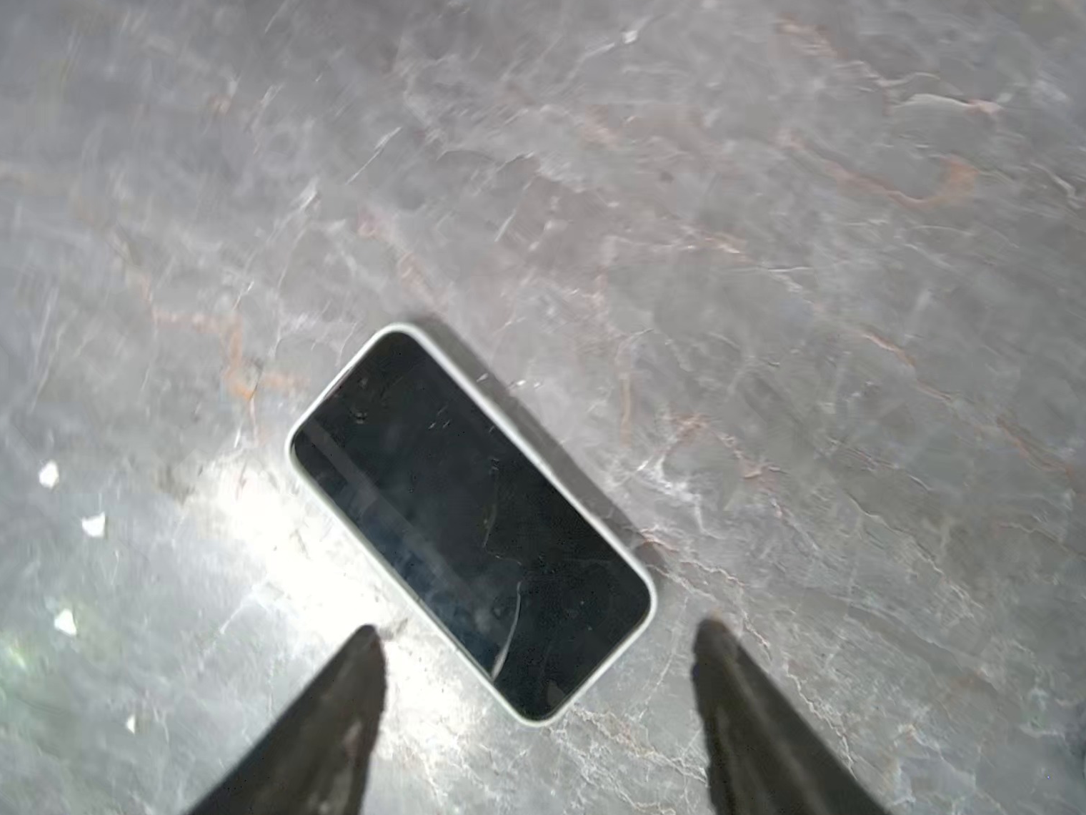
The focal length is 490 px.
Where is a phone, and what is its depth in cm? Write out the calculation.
Pixel: (409, 454)
Edge pixels: (337, 376), (604, 670)
Size in the image = √((604 - 337)² + (670 - 376)²) = 397 px
Actual size ≈ 15.2 cm
Distance = focal length · actual size / size in the image = 490 · 15.2 / 397 = 18.8 cm
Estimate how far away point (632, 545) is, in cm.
19.8
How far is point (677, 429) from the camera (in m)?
0.198
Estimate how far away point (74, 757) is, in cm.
20.7
